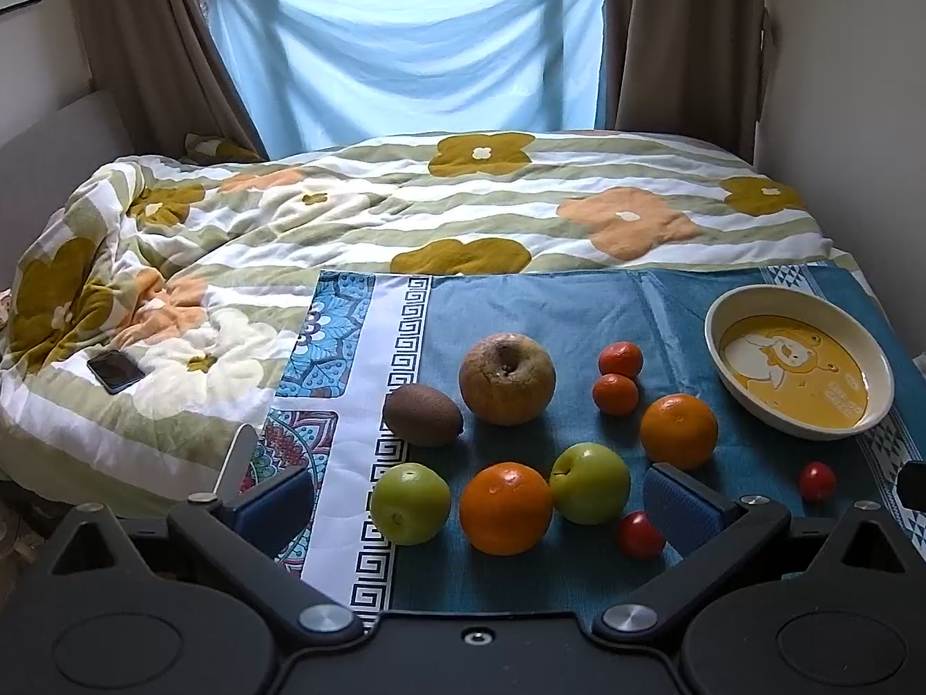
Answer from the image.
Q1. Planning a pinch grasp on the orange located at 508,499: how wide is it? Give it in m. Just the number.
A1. 0.058

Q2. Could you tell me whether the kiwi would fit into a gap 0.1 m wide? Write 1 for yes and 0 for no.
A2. 1

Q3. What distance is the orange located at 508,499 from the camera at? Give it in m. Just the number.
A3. 0.306

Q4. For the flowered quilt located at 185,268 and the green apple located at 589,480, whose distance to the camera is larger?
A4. flowered quilt

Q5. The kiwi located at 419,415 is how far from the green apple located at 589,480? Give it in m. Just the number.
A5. 0.136

